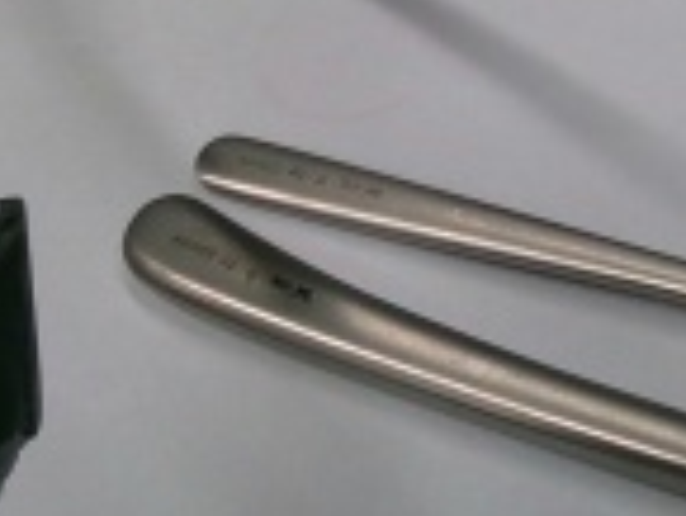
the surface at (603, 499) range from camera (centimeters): 14.4
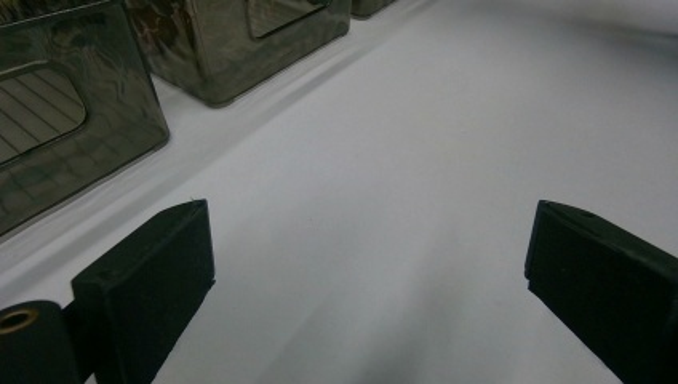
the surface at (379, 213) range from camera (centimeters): 17.3
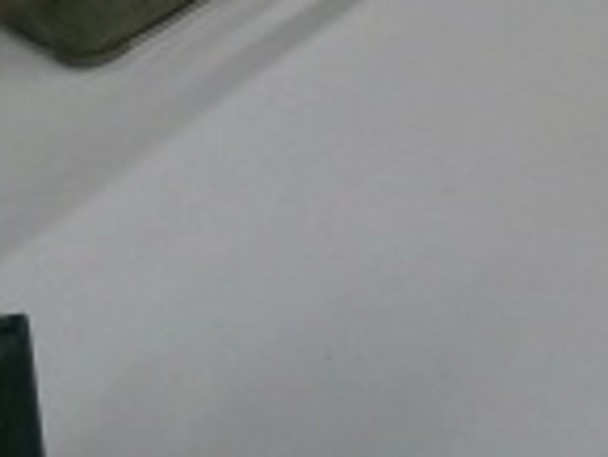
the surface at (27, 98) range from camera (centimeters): 22.4
